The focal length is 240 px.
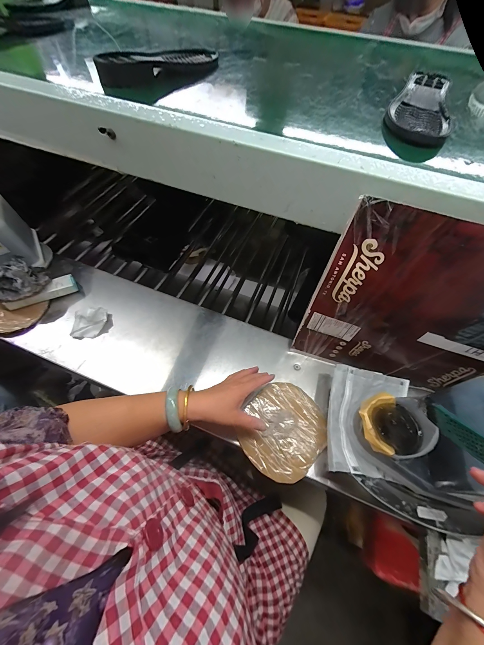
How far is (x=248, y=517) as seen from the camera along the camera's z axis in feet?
1.53

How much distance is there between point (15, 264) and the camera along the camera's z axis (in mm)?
504

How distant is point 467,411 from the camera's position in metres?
0.31

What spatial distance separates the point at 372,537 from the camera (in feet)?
1.84

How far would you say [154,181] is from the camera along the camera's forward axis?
37.1cm

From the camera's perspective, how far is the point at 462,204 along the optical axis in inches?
10.01

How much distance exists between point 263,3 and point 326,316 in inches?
67.92

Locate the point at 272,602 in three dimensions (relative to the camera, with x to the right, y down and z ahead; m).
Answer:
(0.049, 0.454, 0.388)

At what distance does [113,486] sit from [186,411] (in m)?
0.13

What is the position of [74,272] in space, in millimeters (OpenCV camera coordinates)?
(-420, -124, 600)

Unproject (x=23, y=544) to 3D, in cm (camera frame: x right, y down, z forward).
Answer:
(-15.8, 16.1, 17.3)

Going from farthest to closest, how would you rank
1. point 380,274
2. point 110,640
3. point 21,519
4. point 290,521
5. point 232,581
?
point 290,521, point 380,274, point 232,581, point 21,519, point 110,640

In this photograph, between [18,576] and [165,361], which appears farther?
[165,361]

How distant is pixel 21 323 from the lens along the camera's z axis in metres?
0.51

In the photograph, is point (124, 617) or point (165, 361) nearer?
point (124, 617)

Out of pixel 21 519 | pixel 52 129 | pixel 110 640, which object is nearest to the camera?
pixel 110 640

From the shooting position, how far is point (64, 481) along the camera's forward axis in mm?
217

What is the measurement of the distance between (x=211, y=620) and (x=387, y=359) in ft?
1.43

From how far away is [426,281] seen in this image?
0.30 m

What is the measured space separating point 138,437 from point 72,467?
4.86 inches

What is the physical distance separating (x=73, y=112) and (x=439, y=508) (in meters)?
0.80

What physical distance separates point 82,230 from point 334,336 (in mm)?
888

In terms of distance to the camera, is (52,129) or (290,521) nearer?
(52,129)
